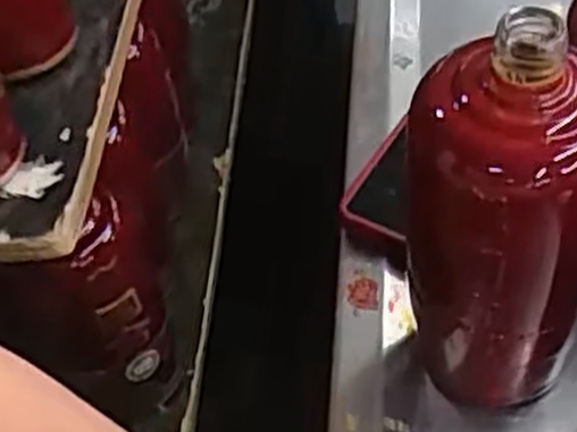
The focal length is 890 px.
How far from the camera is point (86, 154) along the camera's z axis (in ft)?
1.71

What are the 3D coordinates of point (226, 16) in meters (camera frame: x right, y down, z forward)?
(-0.056, -0.199, 0.953)

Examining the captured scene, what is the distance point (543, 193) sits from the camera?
30.9cm

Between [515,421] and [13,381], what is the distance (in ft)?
0.71

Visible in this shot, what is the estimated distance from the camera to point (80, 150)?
1.713ft

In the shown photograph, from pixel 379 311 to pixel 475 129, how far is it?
0.557ft

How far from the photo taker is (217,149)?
83.3 centimetres

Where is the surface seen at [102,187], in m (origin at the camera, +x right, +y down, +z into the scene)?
(-0.105, -0.015, 0.565)

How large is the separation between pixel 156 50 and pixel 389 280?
0.993ft

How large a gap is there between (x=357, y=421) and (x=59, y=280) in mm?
204

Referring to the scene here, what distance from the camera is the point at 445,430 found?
411 mm

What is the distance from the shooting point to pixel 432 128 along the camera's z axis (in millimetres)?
335

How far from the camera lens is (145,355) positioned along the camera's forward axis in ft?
1.95

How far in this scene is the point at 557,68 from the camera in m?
0.30

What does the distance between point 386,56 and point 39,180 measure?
0.24m

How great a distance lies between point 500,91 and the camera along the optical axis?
30.5 centimetres

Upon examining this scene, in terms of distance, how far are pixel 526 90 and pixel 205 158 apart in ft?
1.77

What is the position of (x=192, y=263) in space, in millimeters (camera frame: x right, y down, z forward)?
(-73, 39, 739)
